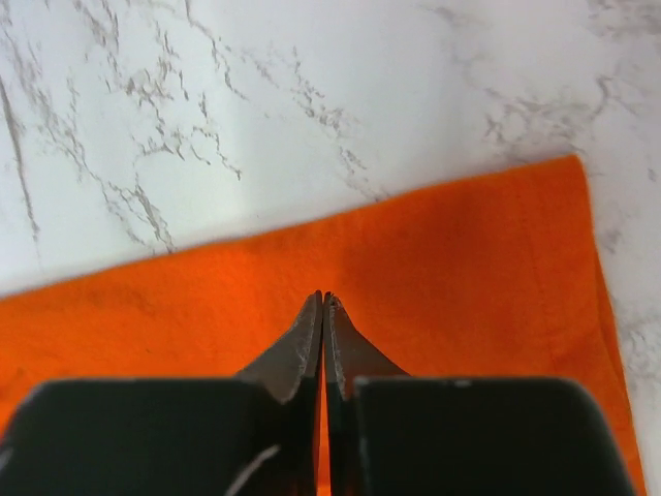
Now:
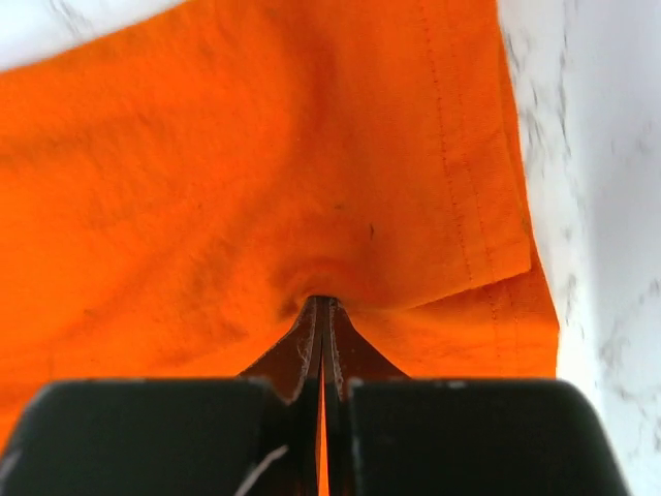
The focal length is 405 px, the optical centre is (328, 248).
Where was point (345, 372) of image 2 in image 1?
on the gripper
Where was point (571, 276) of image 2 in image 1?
out of view
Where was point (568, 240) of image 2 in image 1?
out of view
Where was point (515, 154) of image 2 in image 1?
out of view
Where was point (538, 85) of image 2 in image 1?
out of view
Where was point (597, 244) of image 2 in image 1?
out of view
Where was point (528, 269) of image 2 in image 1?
out of view
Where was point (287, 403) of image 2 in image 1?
on the gripper
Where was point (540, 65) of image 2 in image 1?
out of view
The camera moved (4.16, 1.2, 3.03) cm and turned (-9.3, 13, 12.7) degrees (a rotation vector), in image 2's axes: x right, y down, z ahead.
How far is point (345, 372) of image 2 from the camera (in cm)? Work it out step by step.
In image 1: it moves with the camera, so can't triangulate
Depth by eye ≈ 8.0 cm
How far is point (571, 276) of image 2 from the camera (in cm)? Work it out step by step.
In image 1: out of view, so can't triangulate
Depth by eye ≈ 14.8 cm
